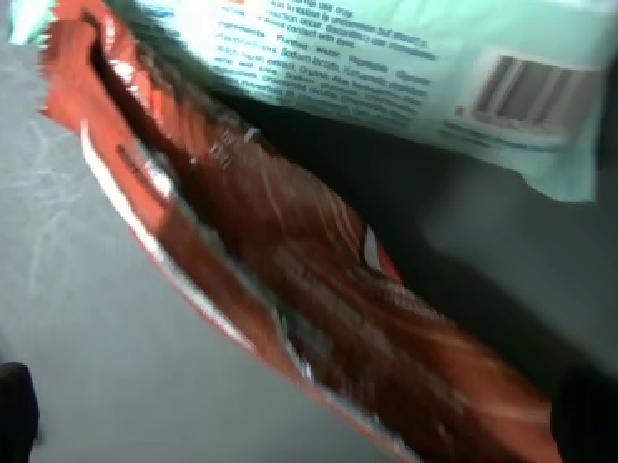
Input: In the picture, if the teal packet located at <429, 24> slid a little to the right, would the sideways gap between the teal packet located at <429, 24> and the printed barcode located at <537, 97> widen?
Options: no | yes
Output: no
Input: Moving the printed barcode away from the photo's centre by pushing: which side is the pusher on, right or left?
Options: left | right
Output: left
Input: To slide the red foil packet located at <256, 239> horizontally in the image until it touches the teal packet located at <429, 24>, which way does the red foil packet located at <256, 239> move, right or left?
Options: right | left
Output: right
